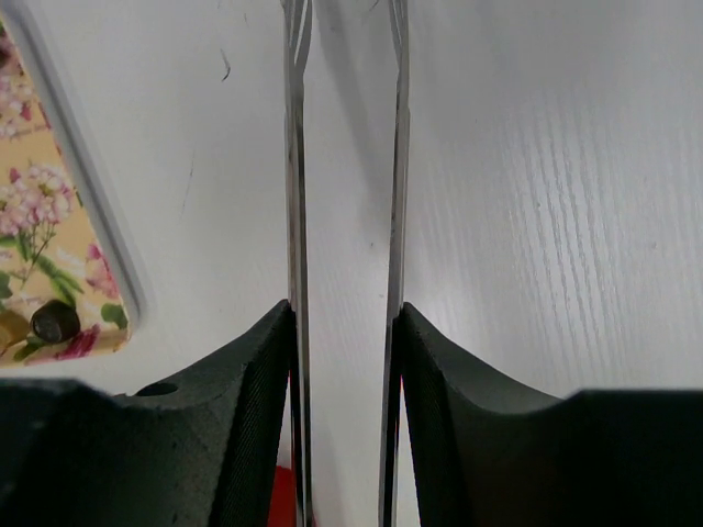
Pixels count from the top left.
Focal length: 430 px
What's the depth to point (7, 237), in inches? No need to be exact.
Depth: 11 in.
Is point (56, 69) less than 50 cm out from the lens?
Yes.
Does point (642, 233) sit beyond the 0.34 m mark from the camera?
No.
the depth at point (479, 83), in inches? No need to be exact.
Point (479, 83) sits about 8 in away.
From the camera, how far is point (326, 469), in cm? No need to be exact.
It's roughly 28 cm from the lens.
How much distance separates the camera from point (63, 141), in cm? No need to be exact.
I'd estimate 25 cm.
